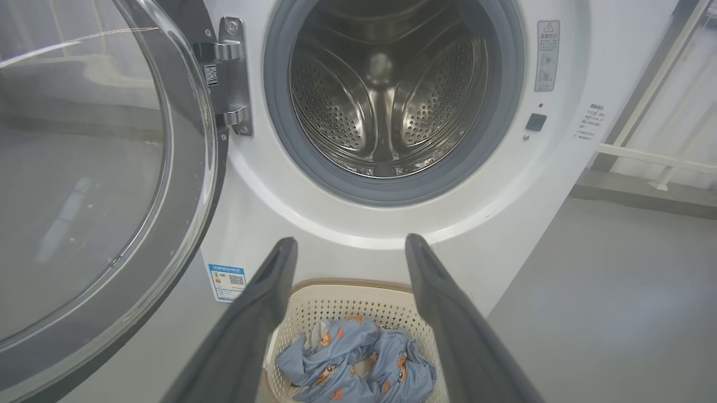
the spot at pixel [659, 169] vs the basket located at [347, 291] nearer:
basket located at [347, 291]
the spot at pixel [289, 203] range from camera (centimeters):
44.1
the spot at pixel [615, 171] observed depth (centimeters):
119.8
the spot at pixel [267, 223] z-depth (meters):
0.446
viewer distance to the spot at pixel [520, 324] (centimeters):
62.6
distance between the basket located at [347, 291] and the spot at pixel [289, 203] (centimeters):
20.2
